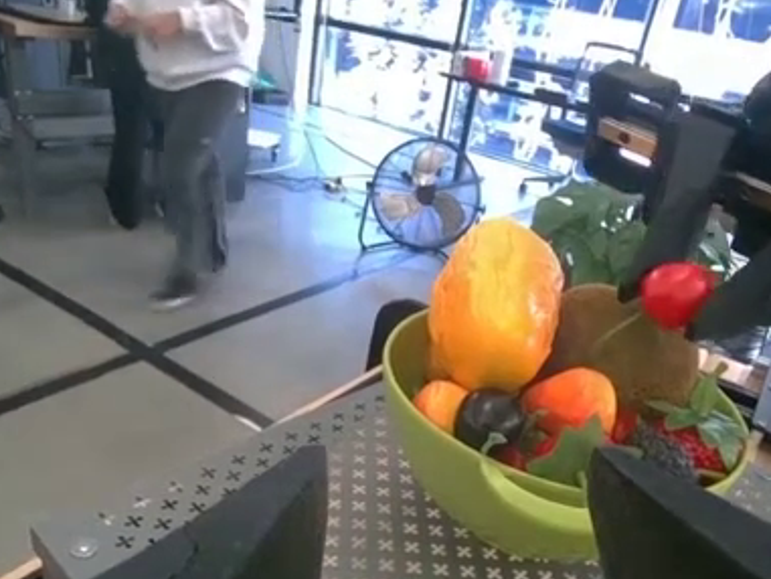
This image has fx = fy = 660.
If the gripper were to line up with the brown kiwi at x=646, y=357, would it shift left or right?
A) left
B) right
B)
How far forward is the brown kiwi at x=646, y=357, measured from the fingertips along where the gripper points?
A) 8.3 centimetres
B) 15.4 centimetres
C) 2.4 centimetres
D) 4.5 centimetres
B)
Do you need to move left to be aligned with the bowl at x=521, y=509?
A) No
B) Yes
A)
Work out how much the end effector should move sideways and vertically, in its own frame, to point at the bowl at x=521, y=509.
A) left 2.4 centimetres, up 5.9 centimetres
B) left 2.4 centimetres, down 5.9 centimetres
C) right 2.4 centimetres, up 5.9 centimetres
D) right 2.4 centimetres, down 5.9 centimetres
D)
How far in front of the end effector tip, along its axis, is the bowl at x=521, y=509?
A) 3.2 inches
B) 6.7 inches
A)
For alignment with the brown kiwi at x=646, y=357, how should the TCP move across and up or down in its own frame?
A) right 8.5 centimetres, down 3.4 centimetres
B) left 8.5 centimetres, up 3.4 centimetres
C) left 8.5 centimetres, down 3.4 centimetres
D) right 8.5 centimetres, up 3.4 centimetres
A)
